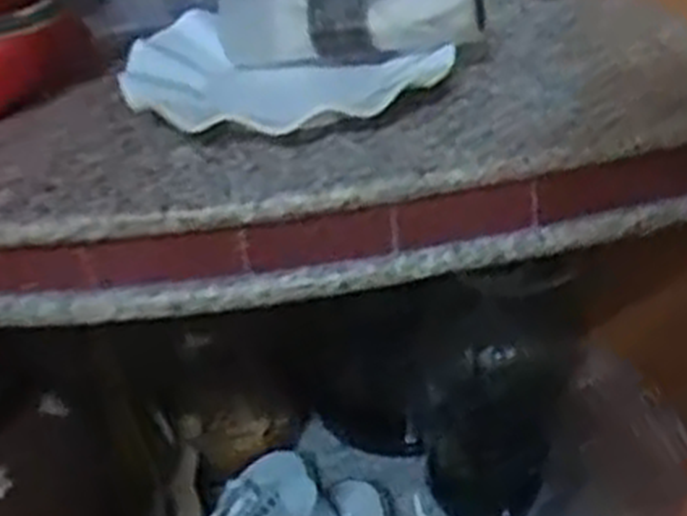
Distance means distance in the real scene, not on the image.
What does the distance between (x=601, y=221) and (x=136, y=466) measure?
57.6 cm

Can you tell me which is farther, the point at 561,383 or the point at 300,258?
the point at 561,383

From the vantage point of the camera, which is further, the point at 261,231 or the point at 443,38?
the point at 443,38

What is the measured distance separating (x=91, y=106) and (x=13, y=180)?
89 mm

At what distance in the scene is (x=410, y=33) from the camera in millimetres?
632

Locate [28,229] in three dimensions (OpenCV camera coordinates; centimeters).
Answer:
(-15.0, -1.3, 55.6)

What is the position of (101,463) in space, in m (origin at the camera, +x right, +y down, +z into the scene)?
(-0.210, 0.180, 0.982)

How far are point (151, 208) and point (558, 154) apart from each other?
0.20 m

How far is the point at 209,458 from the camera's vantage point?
1.08m

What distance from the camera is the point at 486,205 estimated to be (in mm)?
576

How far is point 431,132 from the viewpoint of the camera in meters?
0.59

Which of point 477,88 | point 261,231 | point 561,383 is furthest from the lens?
point 561,383

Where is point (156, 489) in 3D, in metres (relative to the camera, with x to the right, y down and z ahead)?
(-0.173, 0.215, 1.039)

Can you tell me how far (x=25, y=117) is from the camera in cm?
65.1

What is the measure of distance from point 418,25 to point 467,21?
2.9 cm

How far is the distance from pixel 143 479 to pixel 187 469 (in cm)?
4.7

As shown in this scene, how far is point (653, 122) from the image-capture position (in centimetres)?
57.2

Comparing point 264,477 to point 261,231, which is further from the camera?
point 264,477

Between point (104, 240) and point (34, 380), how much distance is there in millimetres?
362

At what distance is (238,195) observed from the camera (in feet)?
1.84

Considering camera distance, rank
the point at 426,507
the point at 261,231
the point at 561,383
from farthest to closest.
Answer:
the point at 426,507
the point at 561,383
the point at 261,231

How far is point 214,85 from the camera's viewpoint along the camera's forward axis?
2.167 ft

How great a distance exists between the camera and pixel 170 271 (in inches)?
22.45
